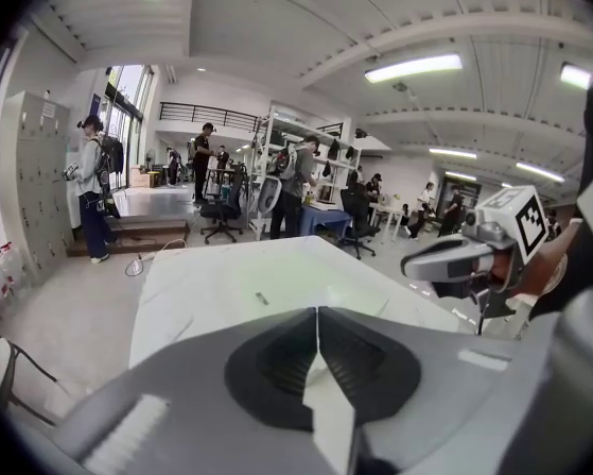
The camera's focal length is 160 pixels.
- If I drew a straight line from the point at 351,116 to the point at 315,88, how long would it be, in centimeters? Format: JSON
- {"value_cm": 111}
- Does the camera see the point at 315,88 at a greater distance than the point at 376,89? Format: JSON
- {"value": true}
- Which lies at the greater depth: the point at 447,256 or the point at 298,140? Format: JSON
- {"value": "point at 298,140"}
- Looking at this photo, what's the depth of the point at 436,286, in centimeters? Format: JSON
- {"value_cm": 17}
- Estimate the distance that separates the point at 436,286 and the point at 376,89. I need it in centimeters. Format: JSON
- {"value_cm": 346}
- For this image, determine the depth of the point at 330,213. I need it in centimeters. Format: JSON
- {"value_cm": 205}
